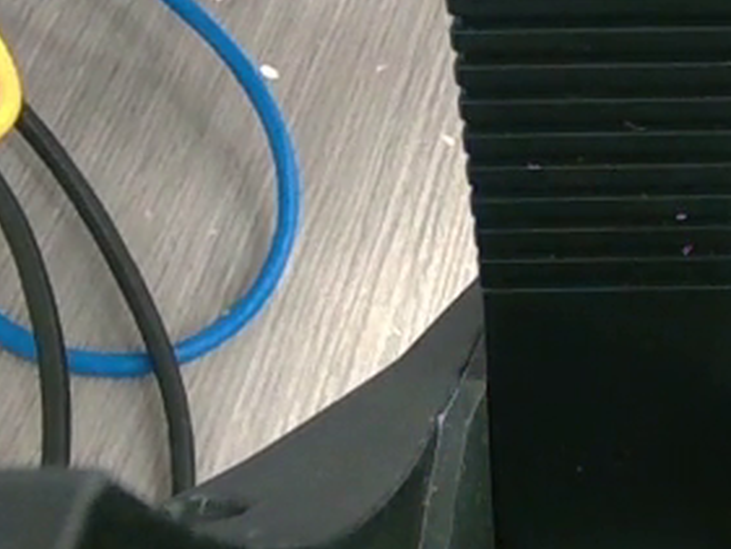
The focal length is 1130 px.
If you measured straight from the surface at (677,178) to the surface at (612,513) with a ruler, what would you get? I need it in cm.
3.5
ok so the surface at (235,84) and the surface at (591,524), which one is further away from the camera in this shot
surface at (235,84)
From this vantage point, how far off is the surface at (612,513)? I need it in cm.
10.7
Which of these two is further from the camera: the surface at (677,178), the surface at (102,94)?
surface at (102,94)
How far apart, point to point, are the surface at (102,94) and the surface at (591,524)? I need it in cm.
27.3
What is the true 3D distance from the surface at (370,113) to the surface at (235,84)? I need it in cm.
4.3
